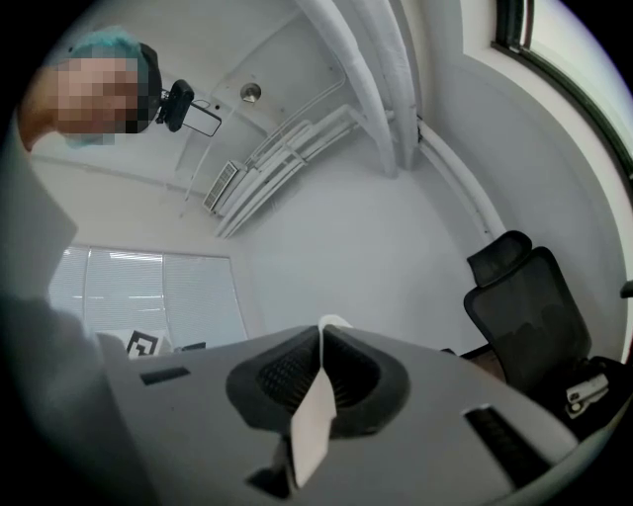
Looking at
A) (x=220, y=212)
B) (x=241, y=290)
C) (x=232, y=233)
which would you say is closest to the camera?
(x=220, y=212)

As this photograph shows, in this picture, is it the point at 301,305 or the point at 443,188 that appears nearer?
the point at 443,188

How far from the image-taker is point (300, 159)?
1.681 meters

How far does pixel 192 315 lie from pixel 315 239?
6.655 ft

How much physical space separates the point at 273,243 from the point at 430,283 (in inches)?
83.44

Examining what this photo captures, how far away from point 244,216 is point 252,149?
1.113 meters

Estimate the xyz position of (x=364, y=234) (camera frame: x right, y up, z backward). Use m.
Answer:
(0.471, 0.177, -1.561)

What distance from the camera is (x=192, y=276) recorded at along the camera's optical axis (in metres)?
1.840

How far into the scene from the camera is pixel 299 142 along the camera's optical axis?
1502 mm

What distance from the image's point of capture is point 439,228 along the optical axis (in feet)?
3.852

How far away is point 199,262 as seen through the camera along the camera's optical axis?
2008 millimetres

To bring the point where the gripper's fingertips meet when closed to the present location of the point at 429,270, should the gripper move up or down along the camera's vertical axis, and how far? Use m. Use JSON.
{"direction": "down", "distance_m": 0.124}

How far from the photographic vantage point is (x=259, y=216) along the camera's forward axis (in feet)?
8.420

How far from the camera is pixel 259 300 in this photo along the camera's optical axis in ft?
7.709

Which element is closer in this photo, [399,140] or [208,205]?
[399,140]

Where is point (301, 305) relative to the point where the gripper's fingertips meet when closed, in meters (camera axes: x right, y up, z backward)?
(-0.252, -0.674, -1.795)

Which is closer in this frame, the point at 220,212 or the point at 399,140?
the point at 399,140

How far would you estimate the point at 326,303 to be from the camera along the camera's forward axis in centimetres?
171.5

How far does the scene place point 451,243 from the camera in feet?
3.634

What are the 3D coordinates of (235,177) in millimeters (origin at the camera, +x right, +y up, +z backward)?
(-1144, 998, -1735)

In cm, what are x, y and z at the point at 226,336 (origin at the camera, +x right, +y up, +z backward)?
(-141.4, -127.7, -183.0)

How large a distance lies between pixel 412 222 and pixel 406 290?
2.148ft

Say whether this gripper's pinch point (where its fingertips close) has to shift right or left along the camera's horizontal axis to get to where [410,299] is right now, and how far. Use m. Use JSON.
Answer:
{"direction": "right", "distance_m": 0.866}

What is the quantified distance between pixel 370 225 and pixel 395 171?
2.064 feet

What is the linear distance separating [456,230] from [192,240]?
352.5cm

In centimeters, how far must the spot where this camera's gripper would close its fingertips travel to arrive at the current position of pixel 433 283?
150.8

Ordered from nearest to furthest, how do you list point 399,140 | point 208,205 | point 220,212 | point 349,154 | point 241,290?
point 399,140 → point 349,154 → point 208,205 → point 220,212 → point 241,290
